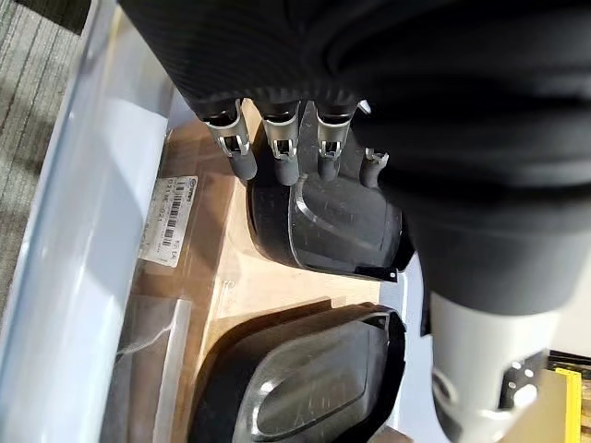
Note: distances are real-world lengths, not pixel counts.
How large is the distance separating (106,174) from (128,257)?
0.111 feet

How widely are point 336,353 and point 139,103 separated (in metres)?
0.281

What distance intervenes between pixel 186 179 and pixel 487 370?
245 millimetres

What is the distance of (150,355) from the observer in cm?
21.8

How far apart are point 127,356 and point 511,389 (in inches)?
10.18

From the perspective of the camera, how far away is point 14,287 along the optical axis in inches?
4.16

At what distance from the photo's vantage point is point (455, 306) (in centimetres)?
6.3

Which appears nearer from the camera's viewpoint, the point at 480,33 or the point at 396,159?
the point at 480,33

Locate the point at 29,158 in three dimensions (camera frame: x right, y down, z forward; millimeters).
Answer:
(-581, -171, 611)

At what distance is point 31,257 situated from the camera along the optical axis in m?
0.105

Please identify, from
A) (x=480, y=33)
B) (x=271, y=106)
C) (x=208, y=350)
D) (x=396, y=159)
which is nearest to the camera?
(x=480, y=33)

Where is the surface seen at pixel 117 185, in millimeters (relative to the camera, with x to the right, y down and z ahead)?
(-73, -21, 115)

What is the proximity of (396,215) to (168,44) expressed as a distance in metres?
0.395

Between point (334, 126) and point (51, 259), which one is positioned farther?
point (334, 126)

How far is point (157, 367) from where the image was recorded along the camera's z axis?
0.211m

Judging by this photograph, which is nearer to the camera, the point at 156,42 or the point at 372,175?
the point at 156,42

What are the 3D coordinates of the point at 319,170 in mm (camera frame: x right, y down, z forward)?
(11, -43, 182)

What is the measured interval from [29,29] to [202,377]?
2.742 feet

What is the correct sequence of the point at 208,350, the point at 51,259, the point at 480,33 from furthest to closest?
the point at 208,350
the point at 51,259
the point at 480,33

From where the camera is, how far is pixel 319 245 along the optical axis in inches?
11.23

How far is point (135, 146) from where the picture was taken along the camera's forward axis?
4.70 inches

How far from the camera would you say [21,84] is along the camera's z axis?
59.1 centimetres

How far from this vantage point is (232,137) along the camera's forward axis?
0.132 meters
